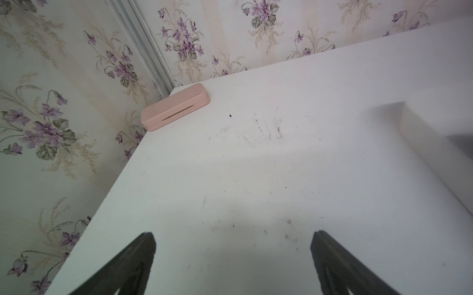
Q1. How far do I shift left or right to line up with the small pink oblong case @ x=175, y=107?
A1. Left: 13.2 cm.

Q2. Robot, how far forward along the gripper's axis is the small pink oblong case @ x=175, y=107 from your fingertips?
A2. Roughly 30.6 cm.

